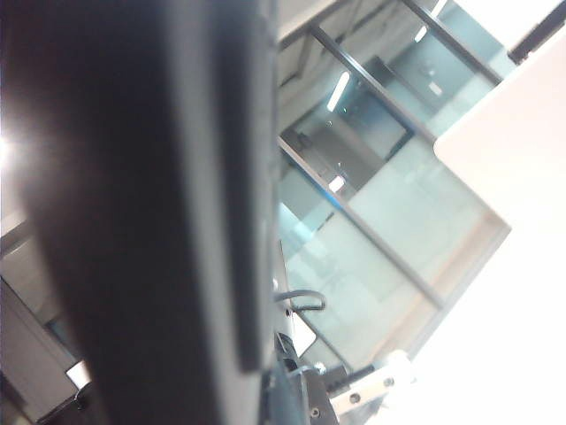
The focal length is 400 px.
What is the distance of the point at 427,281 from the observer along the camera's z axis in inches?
140.27

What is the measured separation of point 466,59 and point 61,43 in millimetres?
4472

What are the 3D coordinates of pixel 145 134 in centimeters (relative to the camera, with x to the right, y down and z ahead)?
(-2.2, -1.2, 6.2)

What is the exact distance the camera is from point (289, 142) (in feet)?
12.10

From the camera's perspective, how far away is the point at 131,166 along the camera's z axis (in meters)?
0.06

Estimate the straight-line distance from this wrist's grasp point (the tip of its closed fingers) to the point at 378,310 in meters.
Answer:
3.62

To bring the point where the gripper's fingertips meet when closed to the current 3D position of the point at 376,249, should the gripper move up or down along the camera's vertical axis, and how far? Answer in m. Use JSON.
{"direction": "down", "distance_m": 0.304}

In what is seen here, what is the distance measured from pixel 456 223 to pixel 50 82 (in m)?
3.94

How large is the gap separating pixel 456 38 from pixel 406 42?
488mm

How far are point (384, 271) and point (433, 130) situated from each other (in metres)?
1.41

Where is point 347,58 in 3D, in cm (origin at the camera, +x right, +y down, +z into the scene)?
(55.7, -143.6, 380.5)

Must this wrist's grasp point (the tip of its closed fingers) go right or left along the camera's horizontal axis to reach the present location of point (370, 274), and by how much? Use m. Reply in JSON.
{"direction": "right", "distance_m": 0.737}

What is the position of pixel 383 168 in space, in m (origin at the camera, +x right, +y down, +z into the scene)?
(0.881, -0.393, 3.715)

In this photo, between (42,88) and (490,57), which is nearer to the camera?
(42,88)

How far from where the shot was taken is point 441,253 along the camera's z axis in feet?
11.90

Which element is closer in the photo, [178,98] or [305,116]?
[178,98]

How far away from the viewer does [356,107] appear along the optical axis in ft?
12.39

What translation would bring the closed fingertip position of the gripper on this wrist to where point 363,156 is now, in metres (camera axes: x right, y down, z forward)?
(0.701, -0.544, 3.613)

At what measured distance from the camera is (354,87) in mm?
3800

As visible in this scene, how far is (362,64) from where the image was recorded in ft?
12.59

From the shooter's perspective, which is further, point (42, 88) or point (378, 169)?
point (378, 169)

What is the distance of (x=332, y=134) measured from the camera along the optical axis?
372.6 centimetres

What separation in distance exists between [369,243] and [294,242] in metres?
0.67

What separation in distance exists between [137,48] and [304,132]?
3.72 m

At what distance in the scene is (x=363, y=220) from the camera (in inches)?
143.39
